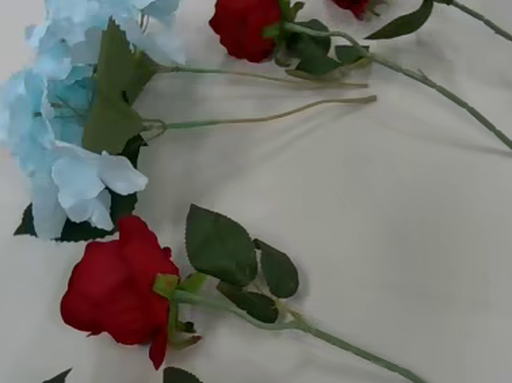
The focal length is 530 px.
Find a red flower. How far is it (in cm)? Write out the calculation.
Pixel: (117, 290)
Edges: (109, 333), (156, 238)
Size in pixels = √((156 − 109)² + (333 − 238)²) = 106 px
Real size ≈ 6.8 cm
Depth = focal length × real size / size in pixels = 530 × 6.8 / 106 = 34.0 cm
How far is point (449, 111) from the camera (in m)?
0.484
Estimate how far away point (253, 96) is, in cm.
48.7
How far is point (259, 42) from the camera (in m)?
0.489
